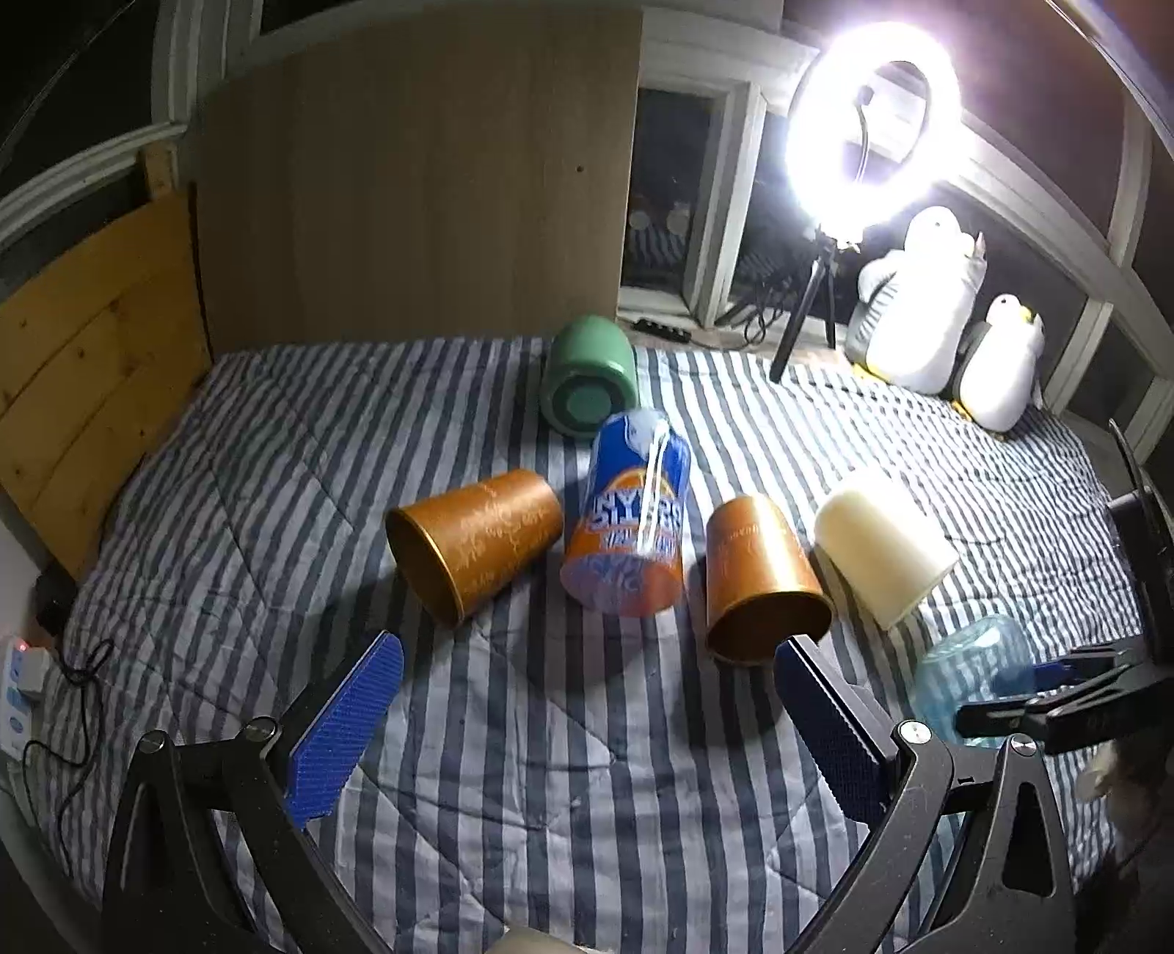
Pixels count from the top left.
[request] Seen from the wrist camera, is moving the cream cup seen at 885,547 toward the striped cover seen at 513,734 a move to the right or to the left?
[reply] left
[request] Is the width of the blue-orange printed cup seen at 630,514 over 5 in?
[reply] no
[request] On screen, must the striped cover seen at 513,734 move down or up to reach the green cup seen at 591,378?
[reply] up
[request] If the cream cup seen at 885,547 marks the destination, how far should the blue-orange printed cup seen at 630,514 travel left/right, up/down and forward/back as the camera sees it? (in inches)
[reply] 6.6 in to the right; 0.9 in down; 0.2 in forward
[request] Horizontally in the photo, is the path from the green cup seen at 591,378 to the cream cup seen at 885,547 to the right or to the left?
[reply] right
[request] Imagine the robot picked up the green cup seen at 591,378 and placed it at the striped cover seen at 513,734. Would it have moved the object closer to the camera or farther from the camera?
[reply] closer
